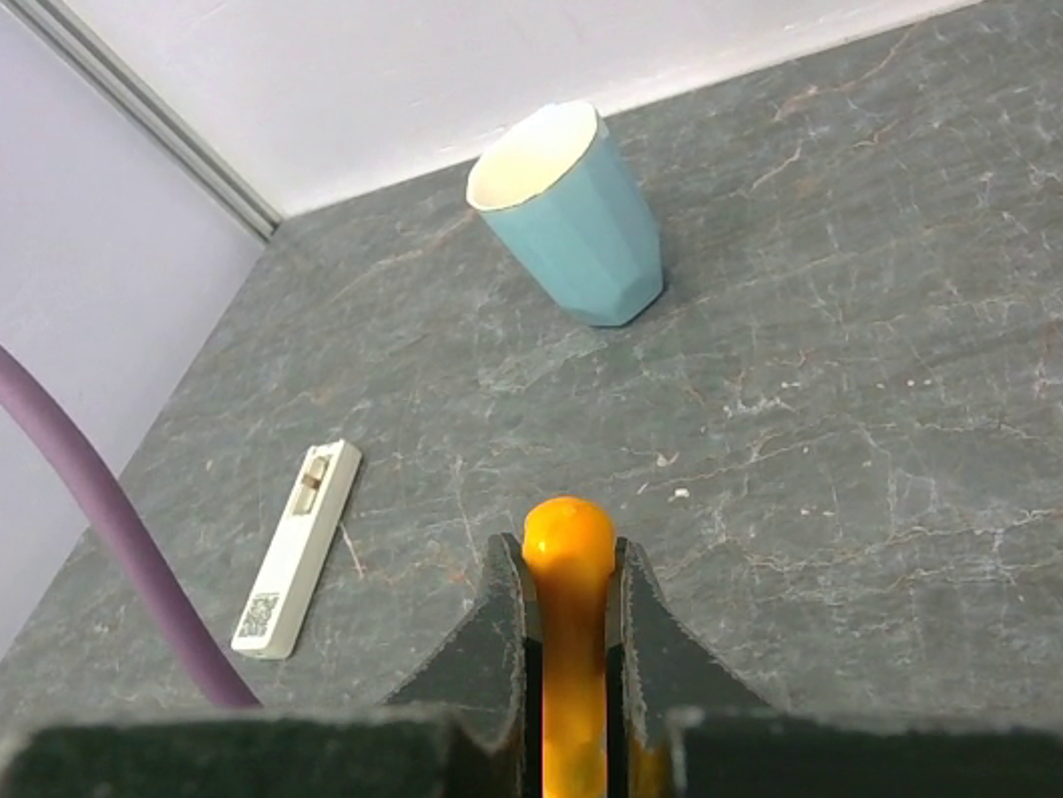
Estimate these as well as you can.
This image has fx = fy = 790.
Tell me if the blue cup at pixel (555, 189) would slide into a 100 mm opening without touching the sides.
yes
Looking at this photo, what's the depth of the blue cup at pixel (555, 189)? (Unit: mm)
Roughly 389 mm from the viewpoint.
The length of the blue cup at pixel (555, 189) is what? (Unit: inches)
It comes to about 4.9 in.
